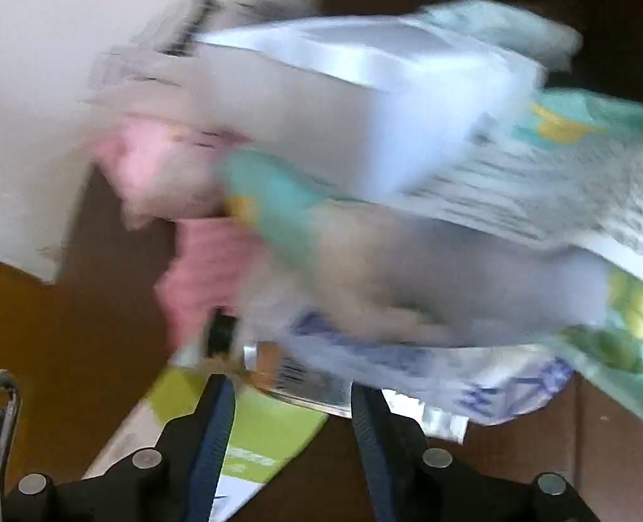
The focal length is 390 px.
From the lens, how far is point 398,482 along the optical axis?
71 mm

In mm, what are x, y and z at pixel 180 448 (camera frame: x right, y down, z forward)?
(-32, 43, 79)

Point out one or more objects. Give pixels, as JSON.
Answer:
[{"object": "teal packet", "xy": [631, 264]}]

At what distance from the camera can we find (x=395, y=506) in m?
0.07

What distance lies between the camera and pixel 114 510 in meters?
0.05

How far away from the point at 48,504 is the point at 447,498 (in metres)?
0.08

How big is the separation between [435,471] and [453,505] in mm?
11

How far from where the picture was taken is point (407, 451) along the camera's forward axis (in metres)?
0.08

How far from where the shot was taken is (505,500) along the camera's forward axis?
0.07 m

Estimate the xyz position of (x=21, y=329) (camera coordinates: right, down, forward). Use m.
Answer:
(-0.795, 0.170, 0.811)

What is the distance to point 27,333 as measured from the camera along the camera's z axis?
0.83 metres

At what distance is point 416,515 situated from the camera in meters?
0.06

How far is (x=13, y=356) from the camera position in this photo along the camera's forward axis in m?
0.77
